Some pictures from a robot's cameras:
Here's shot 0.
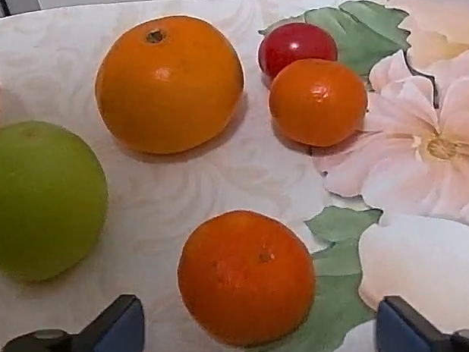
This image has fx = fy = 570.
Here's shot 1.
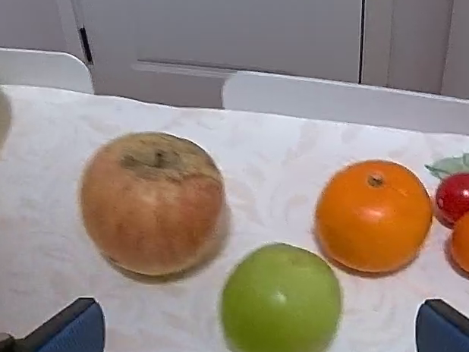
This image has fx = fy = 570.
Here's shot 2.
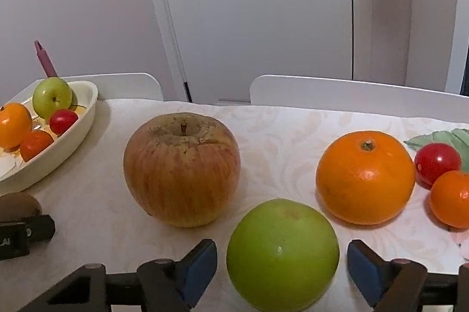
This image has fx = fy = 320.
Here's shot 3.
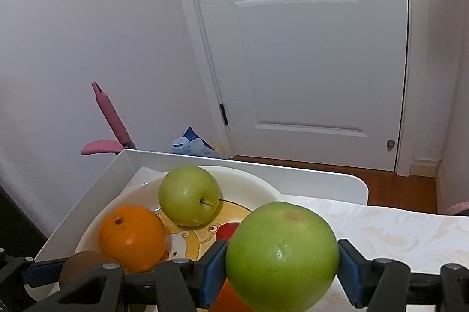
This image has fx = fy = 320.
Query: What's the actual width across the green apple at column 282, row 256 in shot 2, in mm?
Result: 44
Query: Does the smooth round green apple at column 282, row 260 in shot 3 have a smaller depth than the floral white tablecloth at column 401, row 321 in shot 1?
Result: yes
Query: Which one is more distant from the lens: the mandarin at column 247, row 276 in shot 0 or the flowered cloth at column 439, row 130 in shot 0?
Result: flowered cloth
